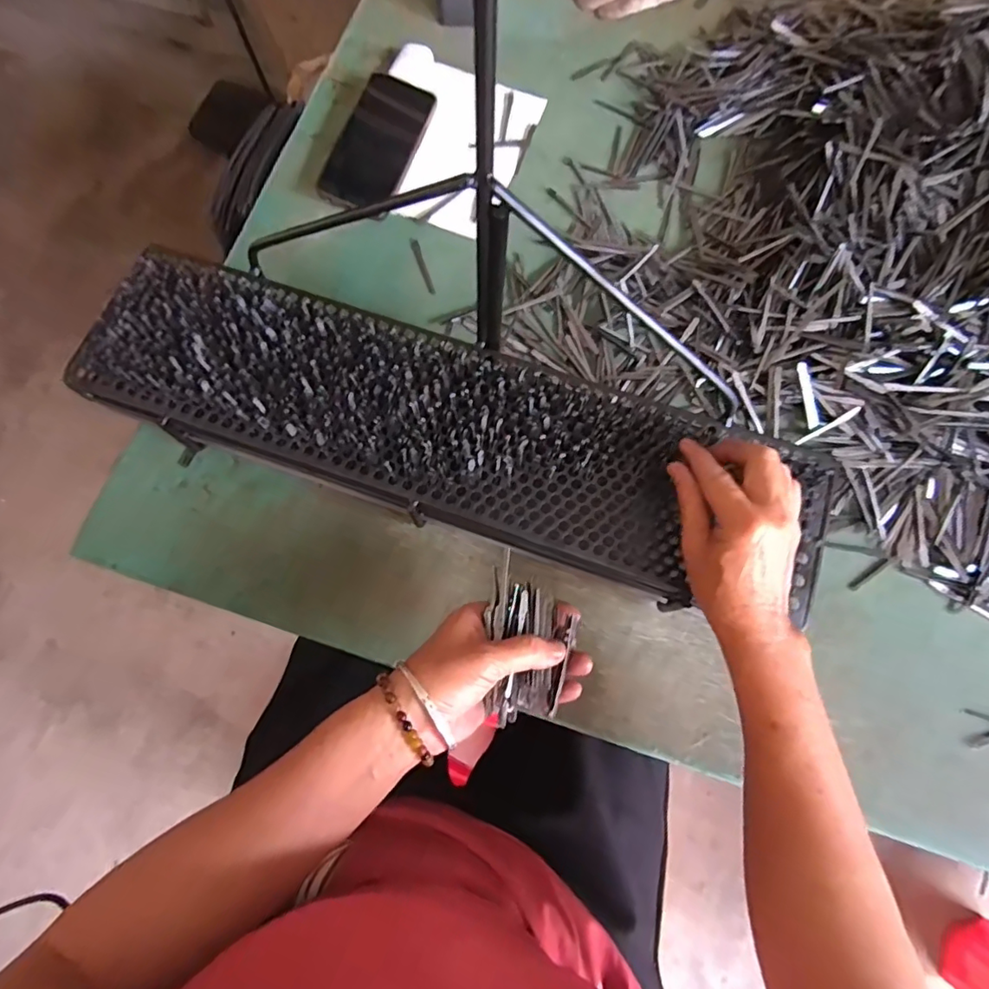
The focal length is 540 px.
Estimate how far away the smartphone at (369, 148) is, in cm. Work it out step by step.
Opposite edges: (408, 83), (344, 207)
Physical size parallel to the image plane ≈ 14.6 cm
Size in pixels = √((408 - 344)² + (207 - 83)²) = 140 px
Distance from the camera = focal length × physical size / size in pixels = 540 × 14.6 / 140 = 56.3 cm
